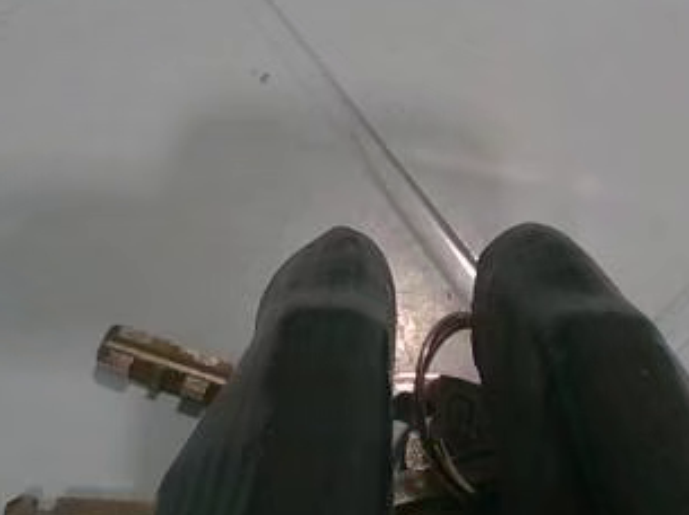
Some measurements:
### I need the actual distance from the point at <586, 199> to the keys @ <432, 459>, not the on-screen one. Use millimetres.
It comes to 48 mm.

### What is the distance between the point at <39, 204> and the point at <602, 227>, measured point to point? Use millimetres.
Looks like 79 mm.

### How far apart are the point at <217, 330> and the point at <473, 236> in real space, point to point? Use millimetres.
Looks like 42 mm.

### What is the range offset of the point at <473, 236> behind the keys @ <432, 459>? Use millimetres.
Something like 29 mm.

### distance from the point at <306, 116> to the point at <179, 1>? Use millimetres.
roughly 33 mm

